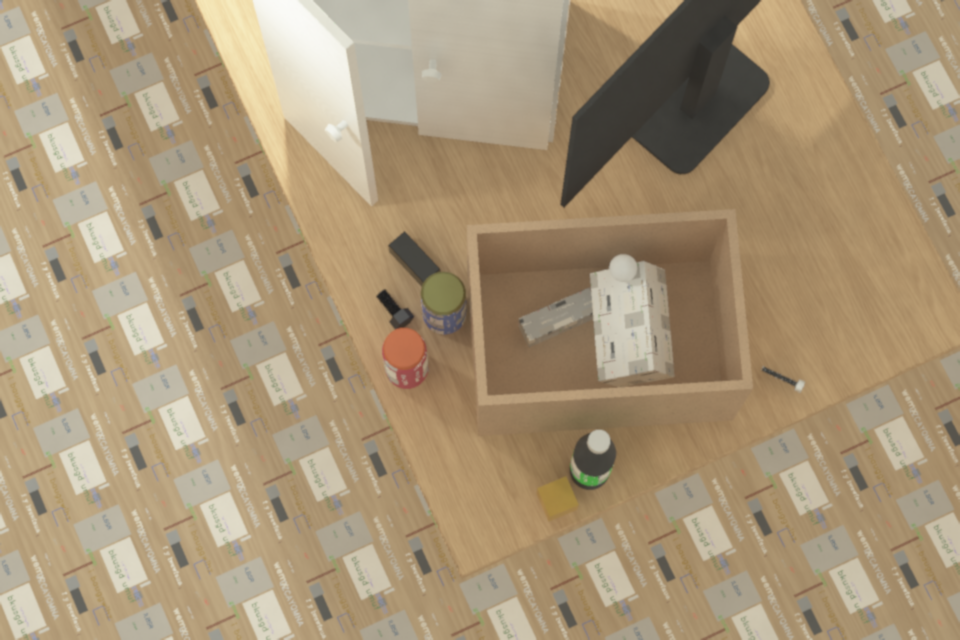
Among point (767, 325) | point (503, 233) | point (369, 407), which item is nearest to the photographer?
point (503, 233)

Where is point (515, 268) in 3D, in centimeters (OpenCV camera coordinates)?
(5.3, -7.7, 299.0)

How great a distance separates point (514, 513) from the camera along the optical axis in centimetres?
292.5

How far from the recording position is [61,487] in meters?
3.700

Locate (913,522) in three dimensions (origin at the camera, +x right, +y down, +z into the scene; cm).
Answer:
(80.4, 37.5, 368.9)

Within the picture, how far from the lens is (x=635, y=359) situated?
2.846m

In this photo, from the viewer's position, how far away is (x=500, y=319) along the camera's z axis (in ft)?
9.825

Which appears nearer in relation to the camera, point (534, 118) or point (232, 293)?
point (534, 118)

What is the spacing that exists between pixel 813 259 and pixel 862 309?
0.106m

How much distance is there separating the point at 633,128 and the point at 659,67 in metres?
0.181

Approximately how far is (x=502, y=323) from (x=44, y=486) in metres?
1.142

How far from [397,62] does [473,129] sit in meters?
0.177

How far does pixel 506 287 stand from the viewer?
3.007 m

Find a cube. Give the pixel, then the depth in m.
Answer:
[557, 498], 2.884 m

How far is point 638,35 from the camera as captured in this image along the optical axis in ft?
10.209

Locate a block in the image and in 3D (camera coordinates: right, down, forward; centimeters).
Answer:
(412, 258), at (-10.1, -9.2, 297.9)

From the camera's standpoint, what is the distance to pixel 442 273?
2.889 m

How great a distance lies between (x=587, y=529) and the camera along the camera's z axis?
145.02 inches
